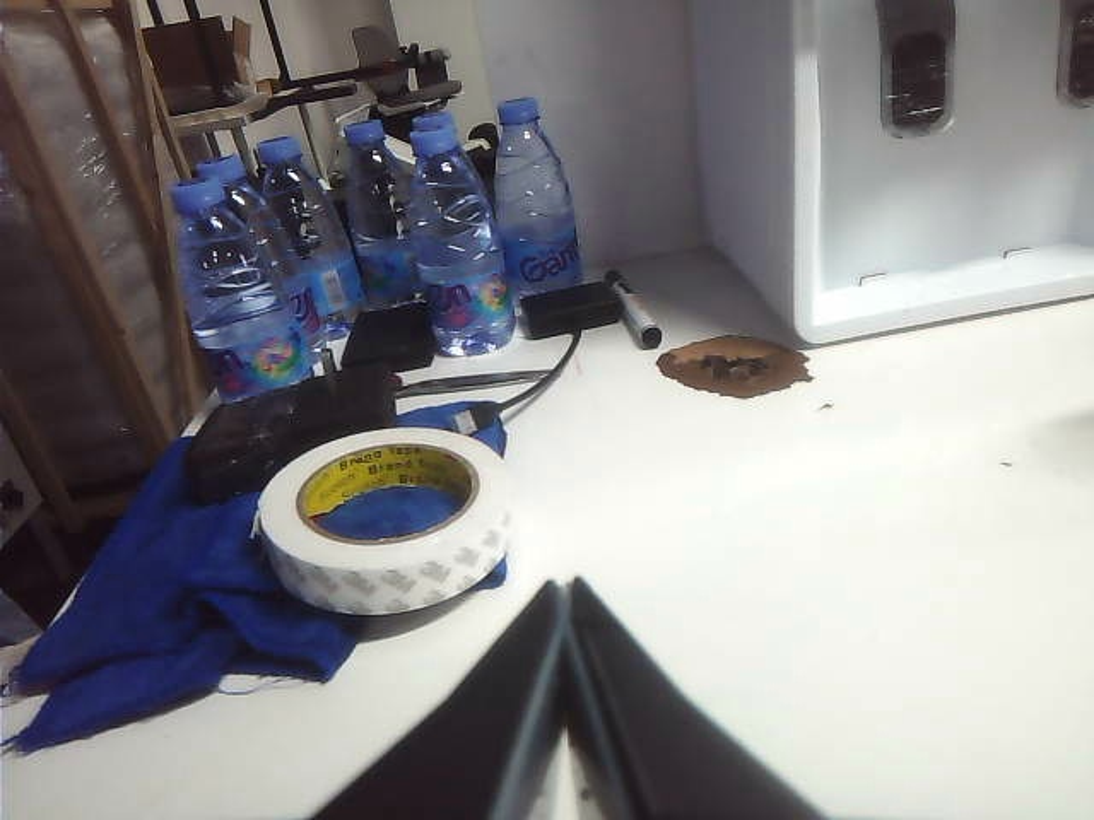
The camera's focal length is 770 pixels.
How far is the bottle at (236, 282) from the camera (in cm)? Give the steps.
Real size ~ 5.9 cm
Opposite edges: (186, 304), (268, 269)
Apparent size = sqrt((268 - 186)**2 + (304 - 269)**2) = 89 px
Distance from the camera = focal length * real size / apparent size = 770 * 5.9 / 89 = 51.0 cm
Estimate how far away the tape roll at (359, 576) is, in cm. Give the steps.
Real size ~ 11.3 cm
Opposite edges: (261, 535), (508, 508)
Apparent size = sqrt((508 - 261)**2 + (535 - 508)**2) = 248 px
Distance from the camera = focal length * real size / apparent size = 770 * 11.3 / 248 = 35.1 cm
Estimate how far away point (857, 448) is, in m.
0.418
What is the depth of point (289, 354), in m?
0.562
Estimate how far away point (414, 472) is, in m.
0.413
